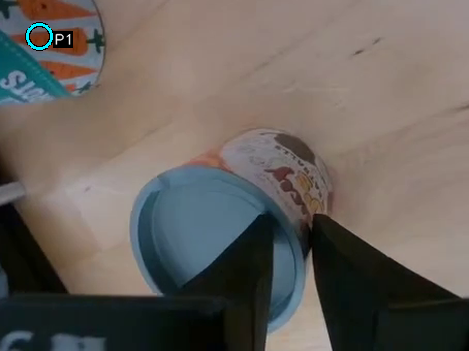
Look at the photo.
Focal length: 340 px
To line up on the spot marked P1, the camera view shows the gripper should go up.
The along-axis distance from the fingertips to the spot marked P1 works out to five centimetres.
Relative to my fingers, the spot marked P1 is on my left.
